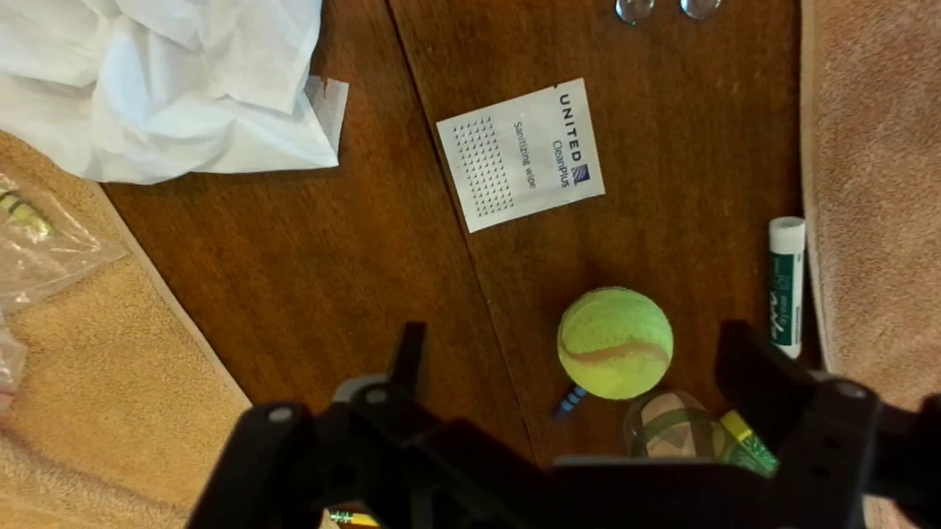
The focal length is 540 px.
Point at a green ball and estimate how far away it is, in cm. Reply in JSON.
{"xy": [615, 333], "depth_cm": 28.4}
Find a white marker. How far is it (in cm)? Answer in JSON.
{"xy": [785, 228], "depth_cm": 31.2}
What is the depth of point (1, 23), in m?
0.237
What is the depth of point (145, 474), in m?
0.347
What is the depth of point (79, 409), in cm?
32.5
